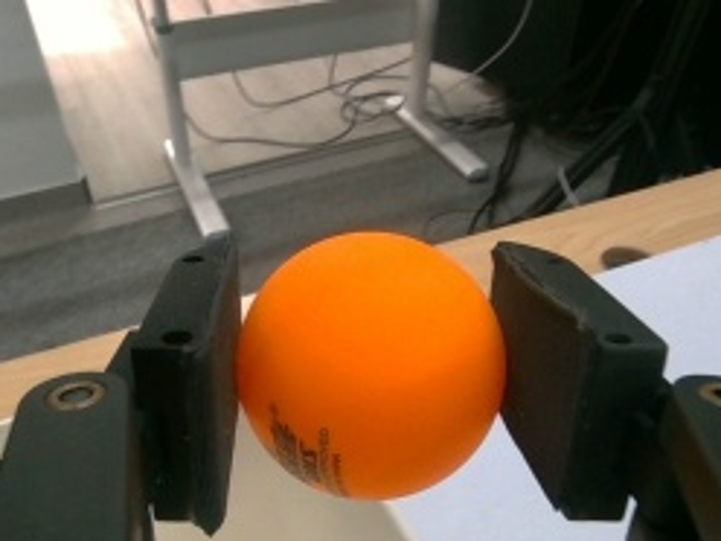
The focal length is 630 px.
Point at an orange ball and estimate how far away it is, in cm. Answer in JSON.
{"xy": [370, 353], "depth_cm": 9.8}
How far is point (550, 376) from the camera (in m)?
0.092
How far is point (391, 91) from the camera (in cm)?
225.6
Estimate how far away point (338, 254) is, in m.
0.108
